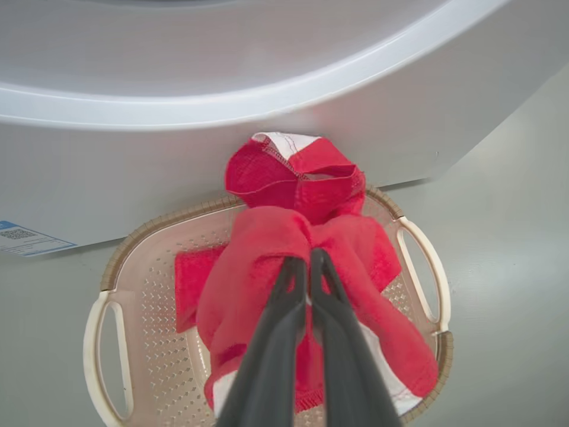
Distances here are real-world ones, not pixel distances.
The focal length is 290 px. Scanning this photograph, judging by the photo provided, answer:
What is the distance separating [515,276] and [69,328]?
22.43 inches

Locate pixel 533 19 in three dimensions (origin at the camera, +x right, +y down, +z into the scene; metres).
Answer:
(0.157, -0.124, 0.161)

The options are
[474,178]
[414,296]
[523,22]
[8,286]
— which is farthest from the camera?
[474,178]

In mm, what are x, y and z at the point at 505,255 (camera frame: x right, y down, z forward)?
(327, 64, 402)

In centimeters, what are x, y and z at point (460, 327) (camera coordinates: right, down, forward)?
(23.1, 15.0, 36.3)

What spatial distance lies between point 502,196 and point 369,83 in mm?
386

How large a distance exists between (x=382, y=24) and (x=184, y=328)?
1.063ft

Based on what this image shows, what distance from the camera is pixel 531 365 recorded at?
1.159ft

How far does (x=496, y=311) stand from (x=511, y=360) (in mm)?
64

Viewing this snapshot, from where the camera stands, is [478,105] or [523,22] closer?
[523,22]

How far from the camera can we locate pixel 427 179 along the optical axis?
0.429 m

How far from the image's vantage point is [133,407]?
0.241 metres

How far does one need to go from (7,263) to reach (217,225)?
0.249 m

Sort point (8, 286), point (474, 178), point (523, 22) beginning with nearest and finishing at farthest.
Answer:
point (523, 22)
point (8, 286)
point (474, 178)

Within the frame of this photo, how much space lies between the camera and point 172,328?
1.019ft

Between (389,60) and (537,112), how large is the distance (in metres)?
0.543

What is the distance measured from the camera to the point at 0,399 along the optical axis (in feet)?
0.994

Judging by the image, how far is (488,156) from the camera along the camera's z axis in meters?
0.457

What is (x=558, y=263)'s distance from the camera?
0.403 meters

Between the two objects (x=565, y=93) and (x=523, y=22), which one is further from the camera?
(x=565, y=93)

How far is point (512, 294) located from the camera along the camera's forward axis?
1.258ft

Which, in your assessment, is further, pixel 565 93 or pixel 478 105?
pixel 565 93

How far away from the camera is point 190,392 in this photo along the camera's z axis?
295 mm
